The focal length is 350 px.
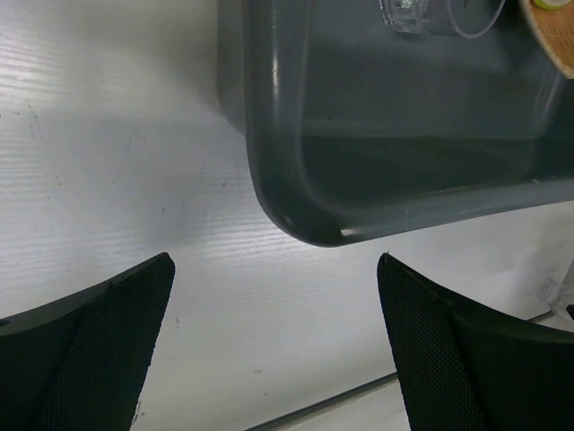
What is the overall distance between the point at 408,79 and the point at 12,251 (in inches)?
13.46

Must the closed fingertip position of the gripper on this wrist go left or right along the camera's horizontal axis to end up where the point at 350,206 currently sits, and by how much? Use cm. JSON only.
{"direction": "right", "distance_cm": 3.4}

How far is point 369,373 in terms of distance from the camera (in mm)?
482

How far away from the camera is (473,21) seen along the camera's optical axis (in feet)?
0.840

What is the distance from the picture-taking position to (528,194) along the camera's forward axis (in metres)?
0.230

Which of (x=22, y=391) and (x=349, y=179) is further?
(x=349, y=179)

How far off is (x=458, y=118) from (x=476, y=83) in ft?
0.133

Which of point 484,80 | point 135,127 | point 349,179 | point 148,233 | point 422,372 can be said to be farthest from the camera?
point 484,80

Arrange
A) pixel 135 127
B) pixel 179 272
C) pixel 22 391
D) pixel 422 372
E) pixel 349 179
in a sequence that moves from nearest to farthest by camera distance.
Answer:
pixel 22 391
pixel 422 372
pixel 349 179
pixel 135 127
pixel 179 272

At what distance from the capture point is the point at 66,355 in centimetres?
7.8

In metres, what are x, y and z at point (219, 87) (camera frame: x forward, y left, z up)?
(0.247, 0.048, 0.092)

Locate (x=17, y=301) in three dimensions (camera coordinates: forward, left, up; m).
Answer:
(0.234, 0.181, -0.055)

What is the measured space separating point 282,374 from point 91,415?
1.098 feet

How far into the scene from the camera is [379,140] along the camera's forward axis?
31.2 cm

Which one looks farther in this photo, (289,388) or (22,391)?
(289,388)

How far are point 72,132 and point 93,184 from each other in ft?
0.115

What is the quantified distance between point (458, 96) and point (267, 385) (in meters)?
0.373

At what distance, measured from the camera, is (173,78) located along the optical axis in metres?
0.233

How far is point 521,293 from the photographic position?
0.642 meters

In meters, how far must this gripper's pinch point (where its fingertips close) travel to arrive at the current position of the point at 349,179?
0.070

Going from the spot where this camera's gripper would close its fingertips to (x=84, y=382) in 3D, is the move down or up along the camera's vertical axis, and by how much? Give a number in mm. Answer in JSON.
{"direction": "down", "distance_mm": 23}

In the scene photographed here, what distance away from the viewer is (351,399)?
1.565 feet

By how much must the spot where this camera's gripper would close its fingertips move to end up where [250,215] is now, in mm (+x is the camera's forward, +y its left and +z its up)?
(151, 25, 19)

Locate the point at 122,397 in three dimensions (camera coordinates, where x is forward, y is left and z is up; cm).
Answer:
(10.4, 4.9, -5.3)

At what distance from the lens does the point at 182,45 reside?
229 mm

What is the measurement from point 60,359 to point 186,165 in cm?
19.6
